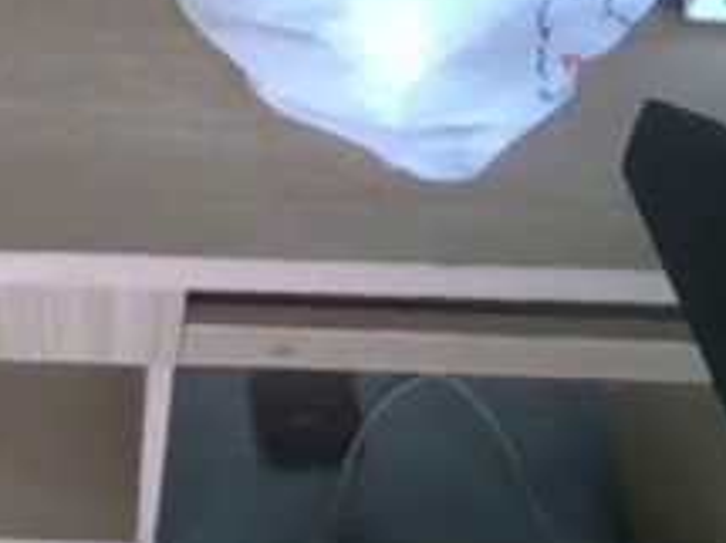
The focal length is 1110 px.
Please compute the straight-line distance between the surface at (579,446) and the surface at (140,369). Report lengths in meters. It's about 0.476 meters.
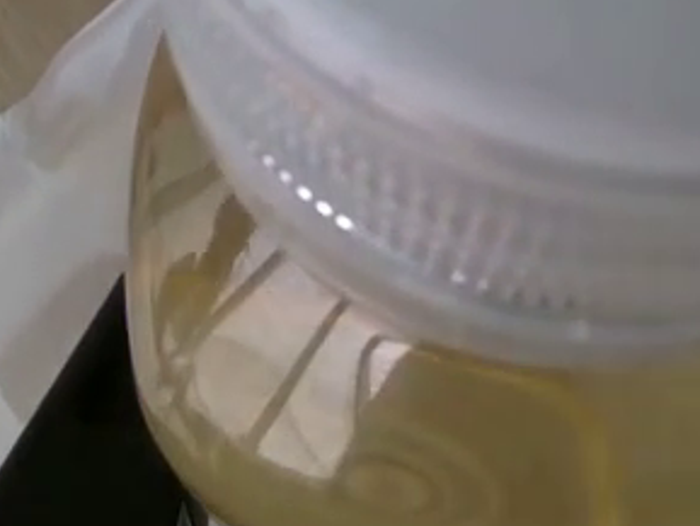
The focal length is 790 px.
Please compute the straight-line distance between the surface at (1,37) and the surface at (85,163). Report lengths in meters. It's about 0.139 meters.
